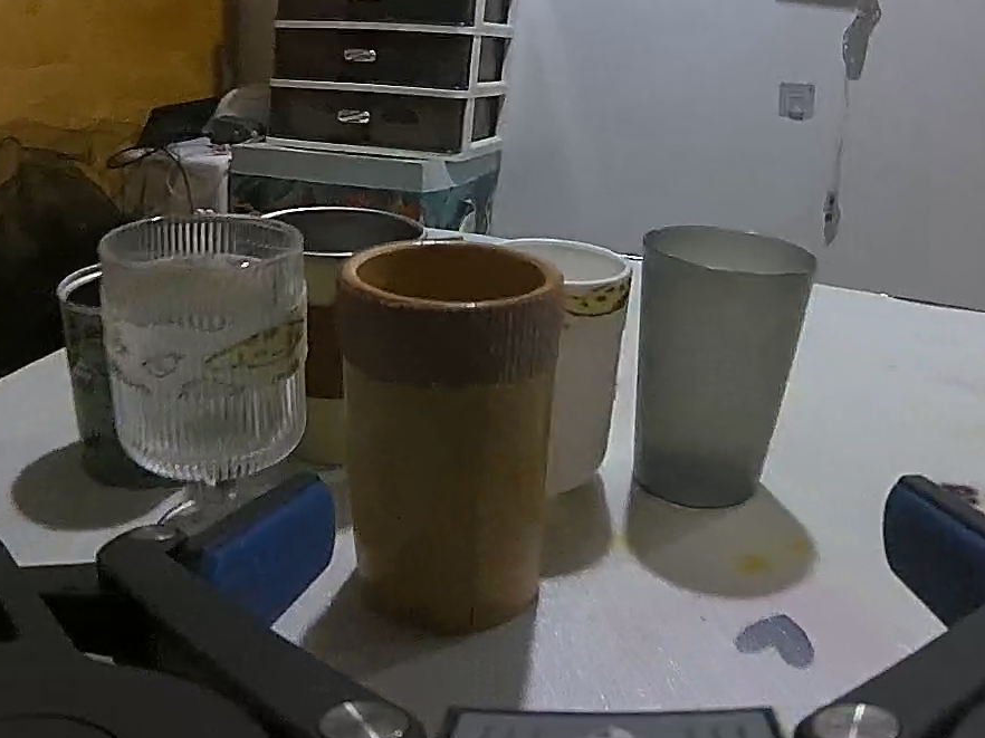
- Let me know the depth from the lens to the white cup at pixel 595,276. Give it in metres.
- 0.338m
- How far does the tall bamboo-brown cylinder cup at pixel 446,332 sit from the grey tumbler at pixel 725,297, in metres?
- 0.134m
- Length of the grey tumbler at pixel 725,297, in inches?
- 4.9in
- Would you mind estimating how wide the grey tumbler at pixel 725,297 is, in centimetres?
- 6.4cm
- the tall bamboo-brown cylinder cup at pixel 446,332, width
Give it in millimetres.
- 63mm
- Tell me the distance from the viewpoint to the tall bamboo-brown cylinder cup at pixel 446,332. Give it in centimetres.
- 22.9cm
